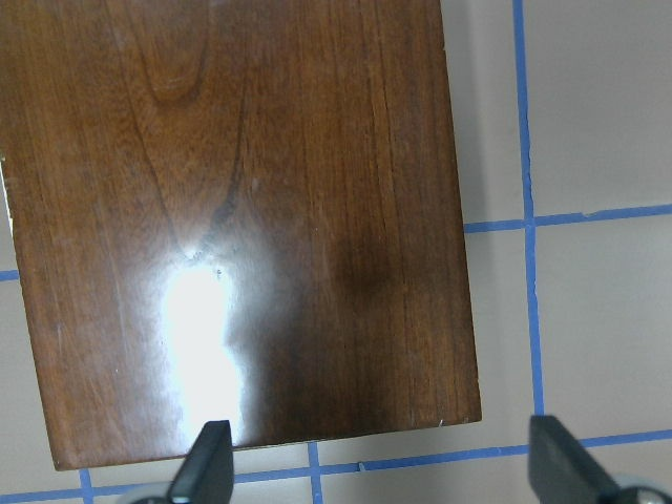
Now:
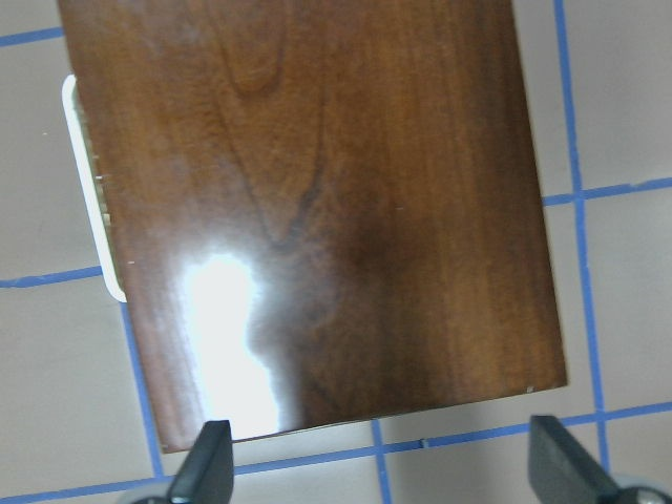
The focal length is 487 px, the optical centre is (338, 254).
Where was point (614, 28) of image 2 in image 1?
[572, 58]
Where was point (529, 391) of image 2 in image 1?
[440, 424]
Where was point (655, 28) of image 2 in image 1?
[613, 61]
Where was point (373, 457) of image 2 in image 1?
[307, 478]
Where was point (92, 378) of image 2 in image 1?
[24, 381]
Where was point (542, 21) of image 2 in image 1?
[500, 47]
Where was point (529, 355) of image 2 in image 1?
[443, 387]
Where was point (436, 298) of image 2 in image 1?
[350, 324]
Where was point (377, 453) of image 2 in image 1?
[312, 474]
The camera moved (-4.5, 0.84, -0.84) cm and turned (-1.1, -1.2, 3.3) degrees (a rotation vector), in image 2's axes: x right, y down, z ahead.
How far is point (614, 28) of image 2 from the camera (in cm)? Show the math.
Match in image 1: (572, 58)
Lens distortion: small
Corrected for the turn = (572, 58) rotated by (1.1, 1.2, -3.3) degrees = (574, 31)
Parallax in x = 574 - 614 = -40 px
Pixels from centre = 574 - 338 = 236 px
Depth = (focal length × move right - pixels from centre × move ahead) / parallax = (487 × (-4.5) - 236 × (-0.84)) / (-40) = (-2191.5 - (-198.24)) / (-40) = -1993.26 / (-40) = 49.8 cm
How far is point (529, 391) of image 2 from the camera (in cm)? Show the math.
Match in image 1: (440, 424)
Lens distortion: small
Corrected for the turn = (440, 424) rotated by (1.1, 1.2, -3.3) degrees = (459, 408)
Parallax in x = 459 - 529 = -70 px
Pixels from centre = 459 - 338 = 121 px
Depth = (focal length × move right - pixels from centre × move ahead) / parallax = (487 × (-4.5) - 121 × (-0.84)) / (-70) = (-2191.5 - (-101.64)) / (-70) = -2089.86 / (-70) = 29.9 cm
